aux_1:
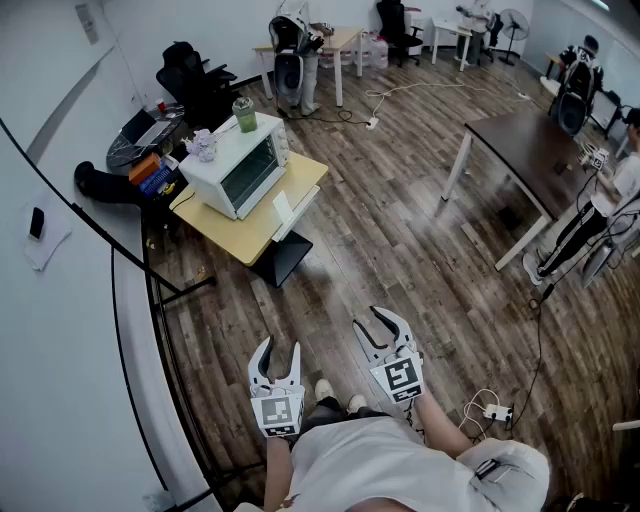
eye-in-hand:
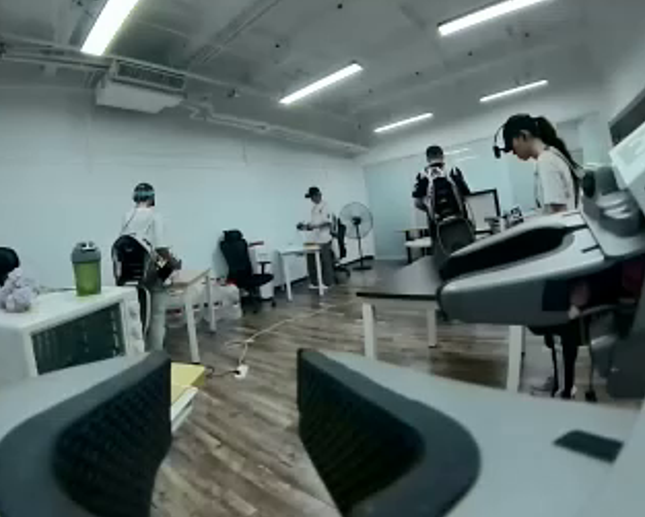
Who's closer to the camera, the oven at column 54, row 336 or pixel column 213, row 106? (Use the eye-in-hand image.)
The oven at column 54, row 336
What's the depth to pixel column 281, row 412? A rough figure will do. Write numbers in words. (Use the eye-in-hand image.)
One hundred eighty-eight centimetres
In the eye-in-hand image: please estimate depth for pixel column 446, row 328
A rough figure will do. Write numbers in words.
Three hundred three centimetres
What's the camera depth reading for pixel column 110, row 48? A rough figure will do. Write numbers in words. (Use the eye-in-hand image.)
Two hundred fifteen centimetres
